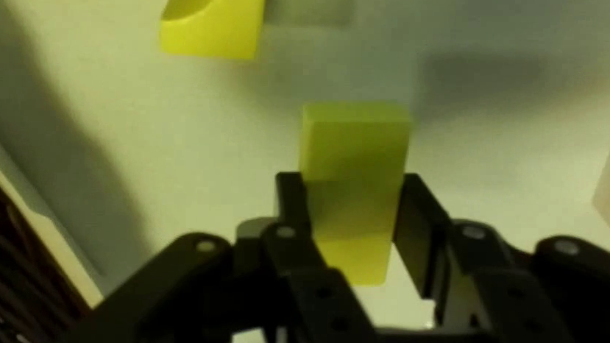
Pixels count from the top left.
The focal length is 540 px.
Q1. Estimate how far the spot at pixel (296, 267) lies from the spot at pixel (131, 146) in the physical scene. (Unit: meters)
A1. 0.123

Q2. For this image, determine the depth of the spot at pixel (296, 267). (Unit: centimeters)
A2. 10.9

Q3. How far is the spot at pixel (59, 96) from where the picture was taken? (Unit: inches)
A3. 7.6

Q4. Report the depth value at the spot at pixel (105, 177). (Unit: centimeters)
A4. 21.6

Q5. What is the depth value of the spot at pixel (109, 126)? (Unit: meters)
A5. 0.202

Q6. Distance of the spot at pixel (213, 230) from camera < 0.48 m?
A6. yes

